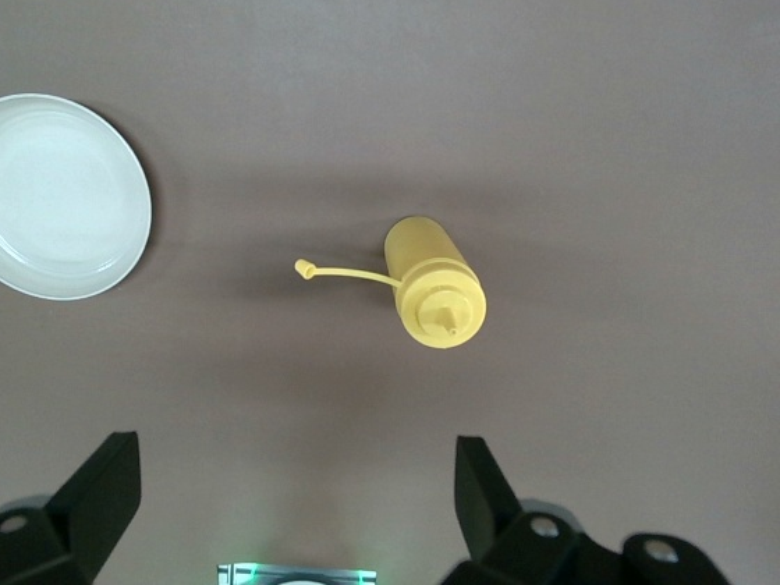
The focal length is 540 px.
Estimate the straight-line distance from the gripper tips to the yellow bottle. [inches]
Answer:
9.0 in
